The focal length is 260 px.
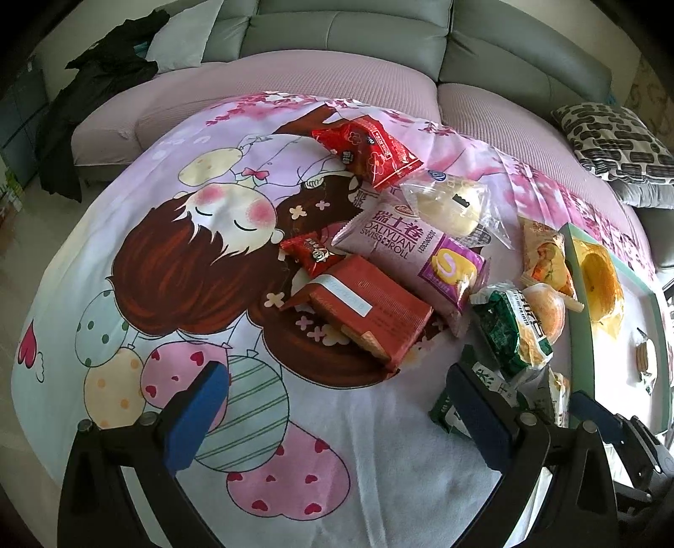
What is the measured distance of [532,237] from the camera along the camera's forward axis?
7.07 inches

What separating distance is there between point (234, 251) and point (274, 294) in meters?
0.05

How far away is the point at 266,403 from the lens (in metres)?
0.13

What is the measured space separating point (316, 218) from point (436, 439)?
0.577ft

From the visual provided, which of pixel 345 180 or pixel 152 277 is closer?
pixel 152 277

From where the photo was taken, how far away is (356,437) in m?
0.12

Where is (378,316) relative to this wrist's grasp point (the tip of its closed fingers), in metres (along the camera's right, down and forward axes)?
(0.024, -0.021, 0.009)

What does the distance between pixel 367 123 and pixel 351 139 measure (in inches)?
0.83

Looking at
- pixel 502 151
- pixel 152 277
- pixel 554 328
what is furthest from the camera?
pixel 502 151

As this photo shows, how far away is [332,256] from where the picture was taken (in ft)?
0.54

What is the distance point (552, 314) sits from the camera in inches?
5.29

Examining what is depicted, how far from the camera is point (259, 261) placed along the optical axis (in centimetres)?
17.4

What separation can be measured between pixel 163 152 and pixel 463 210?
1.069 ft

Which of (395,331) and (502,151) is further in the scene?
(502,151)

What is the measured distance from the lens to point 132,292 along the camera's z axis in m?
0.15

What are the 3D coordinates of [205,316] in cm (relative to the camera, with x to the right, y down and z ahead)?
(-8.3, 1.7, 15.0)

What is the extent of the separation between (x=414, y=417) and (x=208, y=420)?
0.359 feet

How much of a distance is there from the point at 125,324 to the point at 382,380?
0.573ft

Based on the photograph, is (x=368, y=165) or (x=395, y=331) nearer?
(x=395, y=331)

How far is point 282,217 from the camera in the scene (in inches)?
7.57

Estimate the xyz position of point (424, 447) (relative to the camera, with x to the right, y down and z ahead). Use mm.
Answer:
(51, 91, 123)

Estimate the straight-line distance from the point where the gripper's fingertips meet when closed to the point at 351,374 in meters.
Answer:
0.02

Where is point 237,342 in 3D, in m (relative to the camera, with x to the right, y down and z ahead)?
(-0.059, 0.032, 0.146)

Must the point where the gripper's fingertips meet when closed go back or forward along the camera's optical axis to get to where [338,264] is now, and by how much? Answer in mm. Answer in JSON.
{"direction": "forward", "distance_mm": 21}

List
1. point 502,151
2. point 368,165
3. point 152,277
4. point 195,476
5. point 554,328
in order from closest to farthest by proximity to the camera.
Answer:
point 195,476 < point 554,328 < point 152,277 < point 368,165 < point 502,151

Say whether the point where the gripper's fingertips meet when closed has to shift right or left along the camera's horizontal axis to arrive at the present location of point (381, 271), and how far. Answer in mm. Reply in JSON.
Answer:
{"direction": "right", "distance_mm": 27}

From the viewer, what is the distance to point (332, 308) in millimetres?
139
